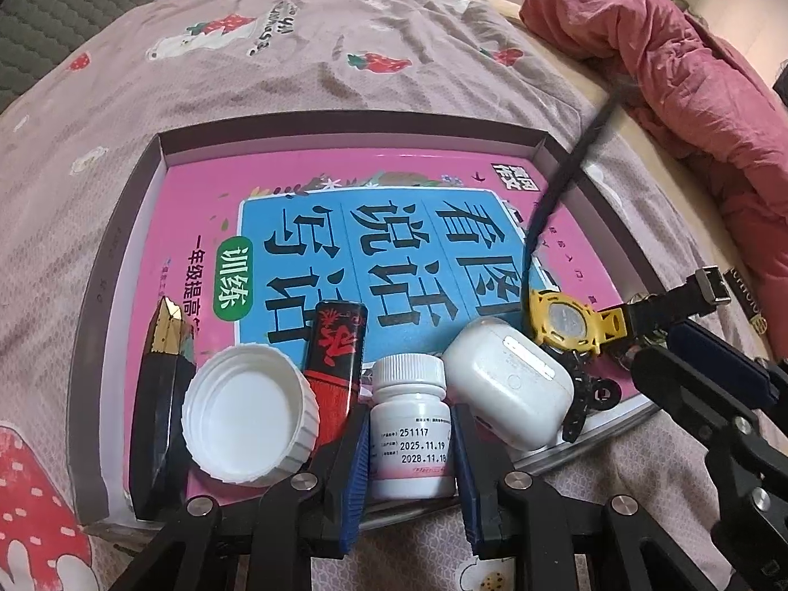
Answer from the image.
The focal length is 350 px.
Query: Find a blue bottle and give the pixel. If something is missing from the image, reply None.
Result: None
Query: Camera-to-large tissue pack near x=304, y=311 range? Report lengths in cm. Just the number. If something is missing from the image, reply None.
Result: None
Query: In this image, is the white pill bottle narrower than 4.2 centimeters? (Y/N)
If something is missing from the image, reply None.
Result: Y.
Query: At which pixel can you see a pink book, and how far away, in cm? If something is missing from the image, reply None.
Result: x=364, y=231, 18.4 centimeters
